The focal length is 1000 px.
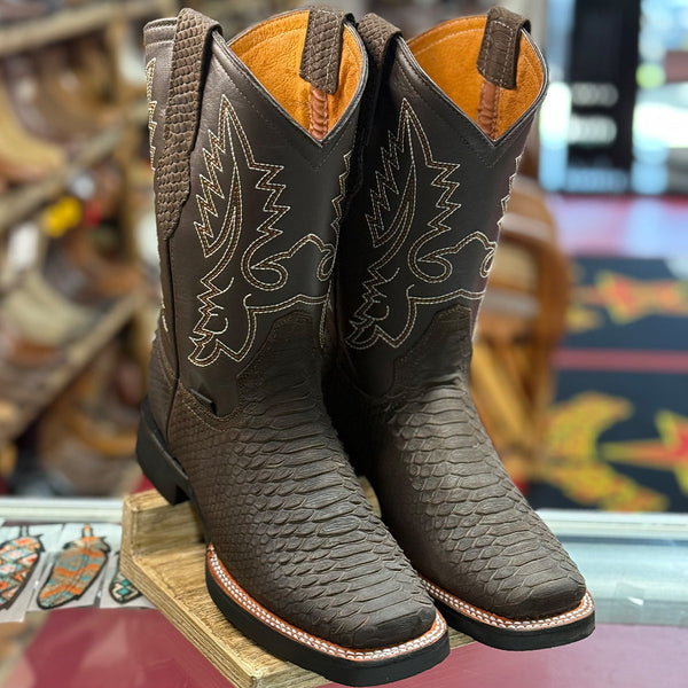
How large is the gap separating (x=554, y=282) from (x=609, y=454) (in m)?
0.61

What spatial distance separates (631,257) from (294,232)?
386cm

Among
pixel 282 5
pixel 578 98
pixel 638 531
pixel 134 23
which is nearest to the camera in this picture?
pixel 638 531

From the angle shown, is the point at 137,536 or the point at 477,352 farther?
the point at 477,352

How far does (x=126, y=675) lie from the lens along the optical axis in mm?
856

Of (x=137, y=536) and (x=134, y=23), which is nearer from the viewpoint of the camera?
(x=137, y=536)

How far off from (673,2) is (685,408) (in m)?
3.18

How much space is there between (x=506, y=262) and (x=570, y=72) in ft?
11.0

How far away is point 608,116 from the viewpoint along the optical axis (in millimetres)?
5418

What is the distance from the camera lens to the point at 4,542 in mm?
1032

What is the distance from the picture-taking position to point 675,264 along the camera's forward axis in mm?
4270

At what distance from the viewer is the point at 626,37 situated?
5.28m

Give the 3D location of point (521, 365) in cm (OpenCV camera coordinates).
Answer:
(42, 5, 238)

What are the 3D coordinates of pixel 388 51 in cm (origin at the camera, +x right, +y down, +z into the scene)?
(3, -23, 79)

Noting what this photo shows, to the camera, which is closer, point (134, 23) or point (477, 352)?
point (477, 352)

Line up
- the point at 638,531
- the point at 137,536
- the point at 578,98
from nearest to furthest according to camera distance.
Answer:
the point at 137,536 → the point at 638,531 → the point at 578,98

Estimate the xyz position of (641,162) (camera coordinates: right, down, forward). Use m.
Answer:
(1.65, -1.01, 5.52)

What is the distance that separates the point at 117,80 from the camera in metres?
2.39

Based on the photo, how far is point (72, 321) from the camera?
212cm

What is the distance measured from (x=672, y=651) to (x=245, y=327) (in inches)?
19.2

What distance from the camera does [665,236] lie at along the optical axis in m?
4.69

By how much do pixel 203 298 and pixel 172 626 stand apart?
297 mm

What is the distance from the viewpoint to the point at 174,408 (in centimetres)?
89
